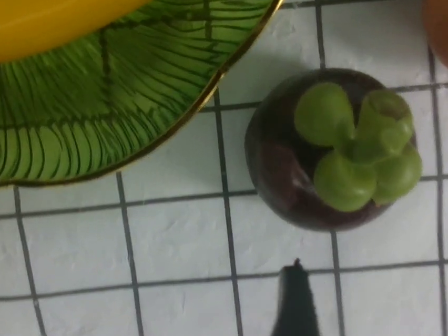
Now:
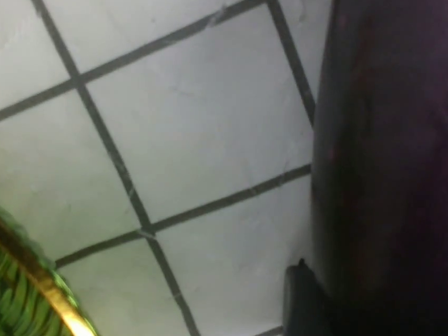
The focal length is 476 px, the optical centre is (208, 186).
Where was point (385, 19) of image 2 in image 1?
out of view
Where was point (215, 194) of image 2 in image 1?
out of view
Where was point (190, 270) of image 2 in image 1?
out of view
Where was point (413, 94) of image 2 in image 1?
out of view
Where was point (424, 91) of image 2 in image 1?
out of view
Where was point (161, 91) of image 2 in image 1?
out of view
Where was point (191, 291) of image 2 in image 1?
out of view
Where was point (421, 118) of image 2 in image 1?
out of view
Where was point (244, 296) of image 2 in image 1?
out of view
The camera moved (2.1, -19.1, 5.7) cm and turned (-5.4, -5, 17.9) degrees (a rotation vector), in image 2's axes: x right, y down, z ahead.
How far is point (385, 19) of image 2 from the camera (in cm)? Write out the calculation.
Match in image 1: out of view, so can't triangulate
Depth by eye ≈ 7.2 cm
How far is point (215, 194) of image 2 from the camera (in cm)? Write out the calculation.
Match in image 1: out of view, so can't triangulate
Depth by eye ≈ 12.2 cm
